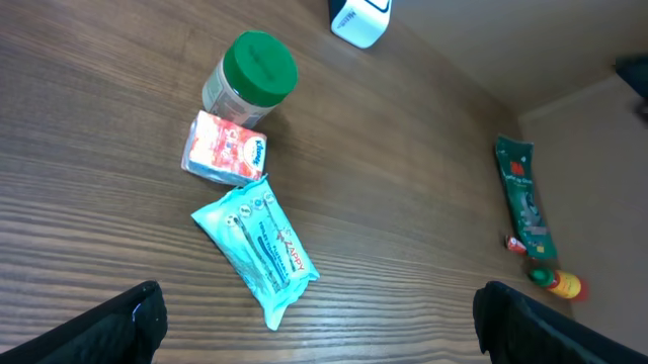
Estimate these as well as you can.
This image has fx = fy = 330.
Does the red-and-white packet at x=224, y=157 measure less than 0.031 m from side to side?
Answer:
No.
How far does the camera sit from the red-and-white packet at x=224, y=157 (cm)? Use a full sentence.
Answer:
The z-distance from the camera to the red-and-white packet at x=224, y=157 is 30.2 cm.
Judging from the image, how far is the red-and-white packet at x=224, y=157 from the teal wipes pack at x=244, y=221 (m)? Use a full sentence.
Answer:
A string stretched from the red-and-white packet at x=224, y=157 to the teal wipes pack at x=244, y=221 would measure 0.063 m.
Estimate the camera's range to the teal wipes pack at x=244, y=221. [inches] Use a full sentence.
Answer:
The teal wipes pack at x=244, y=221 lies at roughly 11.5 in from the camera.
